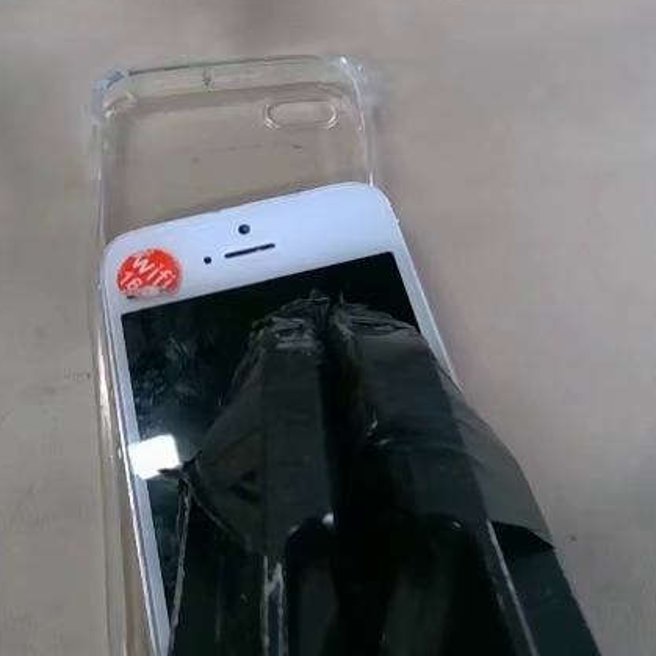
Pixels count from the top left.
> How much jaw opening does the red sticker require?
0.4 inches.
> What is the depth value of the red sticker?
4.4 inches.
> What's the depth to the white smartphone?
4.4 inches.
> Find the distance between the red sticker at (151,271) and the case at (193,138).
1.3 inches.
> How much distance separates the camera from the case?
5.0 inches.
